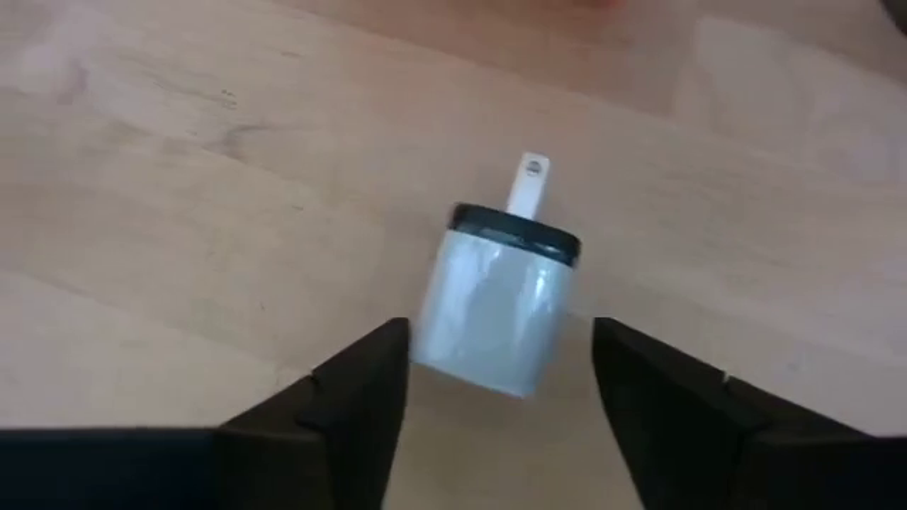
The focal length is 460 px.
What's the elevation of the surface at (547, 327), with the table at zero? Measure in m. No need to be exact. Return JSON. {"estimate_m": 0.02}
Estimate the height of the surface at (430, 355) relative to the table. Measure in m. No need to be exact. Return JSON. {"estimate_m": 0.03}
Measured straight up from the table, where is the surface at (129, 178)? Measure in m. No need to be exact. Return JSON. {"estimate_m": 0.00}
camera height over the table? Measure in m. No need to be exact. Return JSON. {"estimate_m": 0.12}
